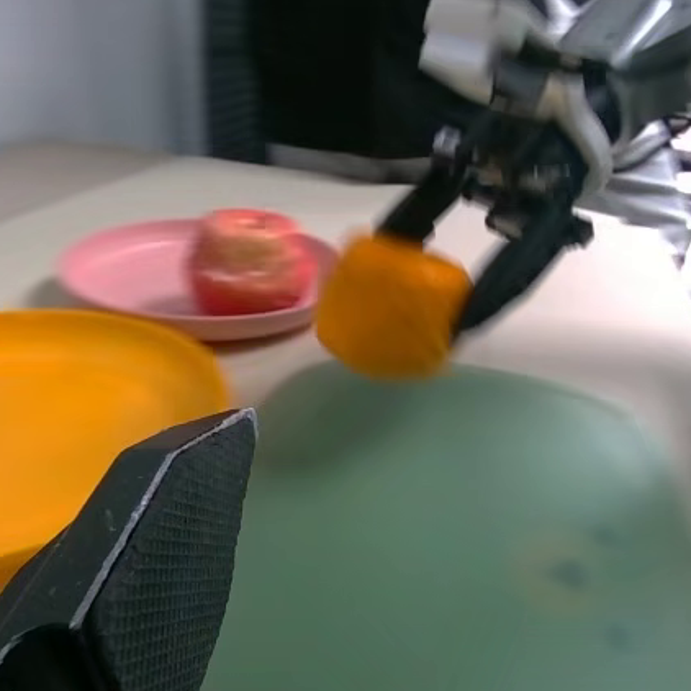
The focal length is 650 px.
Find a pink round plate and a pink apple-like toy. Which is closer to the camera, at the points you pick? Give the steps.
Pink round plate: pixel (120, 270), depth ≈ 46.0 cm
Pink apple-like toy: pixel (246, 259), depth ≈ 38.8 cm
Depths: 38.8 < 46.0
Closer to the camera: pink apple-like toy
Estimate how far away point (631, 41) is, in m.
0.290
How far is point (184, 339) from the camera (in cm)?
35.3
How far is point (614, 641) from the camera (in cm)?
22.5
